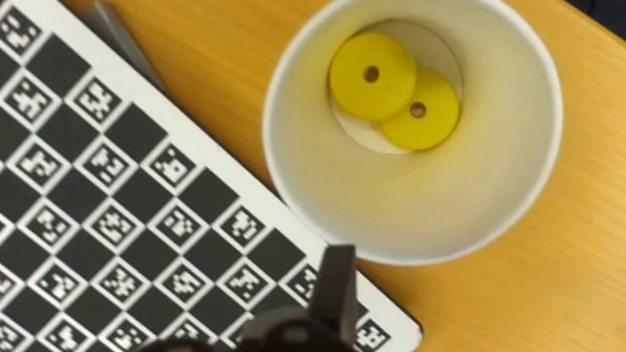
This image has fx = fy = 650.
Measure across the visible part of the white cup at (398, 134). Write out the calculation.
Real span ≈ 8.7 cm
Edges: (308, 224), (518, 15)
Span in pixels = √((518 − 308)² + (224 − 15)²) = 296 px
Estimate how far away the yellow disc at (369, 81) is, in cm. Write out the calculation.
Real span ≈ 3.6 cm
Edges: (355, 116), (389, 37)
Span in pixels = √((389 − 355)² + (116 − 37)²) = 86 px
Depth = focal length × real span / span in pixels = 650 × 3.6 / 86 = 27.2 cm
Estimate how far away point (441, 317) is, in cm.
32.9
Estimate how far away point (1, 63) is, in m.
0.27
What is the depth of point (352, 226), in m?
0.21
